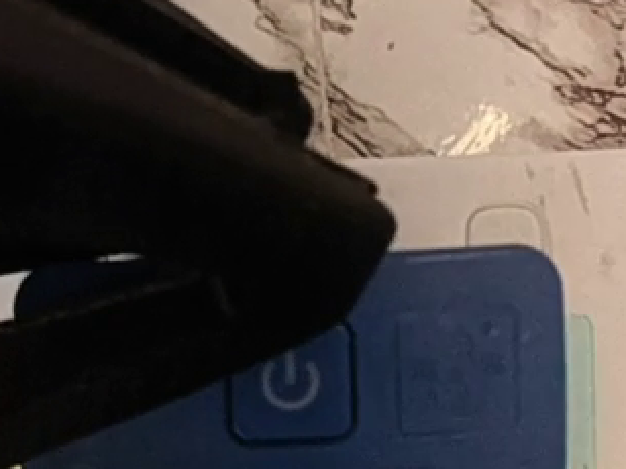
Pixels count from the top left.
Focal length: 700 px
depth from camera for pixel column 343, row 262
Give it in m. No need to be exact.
0.06 metres, roughly.
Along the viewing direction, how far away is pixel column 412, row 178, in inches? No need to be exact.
I'd estimate 5 inches.
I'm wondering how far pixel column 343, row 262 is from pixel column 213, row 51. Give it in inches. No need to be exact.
roughly 1 inch
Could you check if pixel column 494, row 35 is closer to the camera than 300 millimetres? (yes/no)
yes
